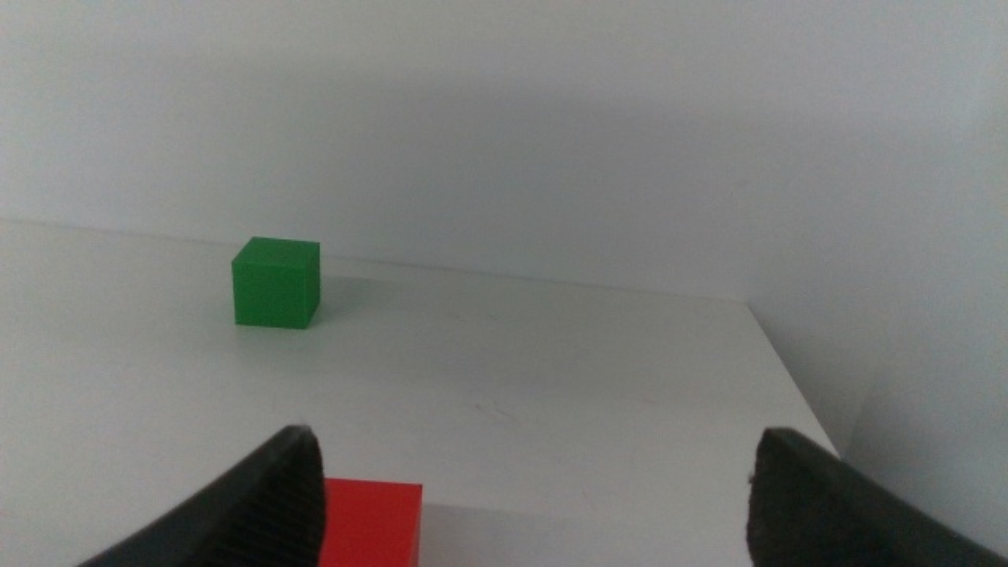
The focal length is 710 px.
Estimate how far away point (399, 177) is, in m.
0.637
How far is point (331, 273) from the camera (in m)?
0.594
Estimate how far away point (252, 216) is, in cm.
66.0
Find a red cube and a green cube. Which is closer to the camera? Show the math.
Red cube: pixel (374, 522), depth ≈ 28.6 cm
Green cube: pixel (277, 282), depth ≈ 51.8 cm
Compare the depths: 28.6 < 51.8
Closer: red cube
